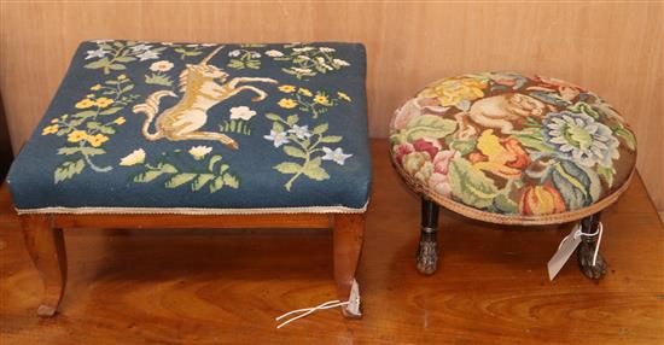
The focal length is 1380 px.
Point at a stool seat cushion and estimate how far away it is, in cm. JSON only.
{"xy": [201, 130], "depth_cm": 153.0}
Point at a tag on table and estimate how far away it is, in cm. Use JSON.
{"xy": [564, 252], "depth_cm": 164.7}
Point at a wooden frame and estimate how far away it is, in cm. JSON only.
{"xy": [56, 252], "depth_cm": 156.2}
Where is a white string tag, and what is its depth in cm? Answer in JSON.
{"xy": [327, 305], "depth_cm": 161.5}
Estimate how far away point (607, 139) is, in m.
1.574
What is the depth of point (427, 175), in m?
1.553
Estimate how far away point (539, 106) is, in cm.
162.0
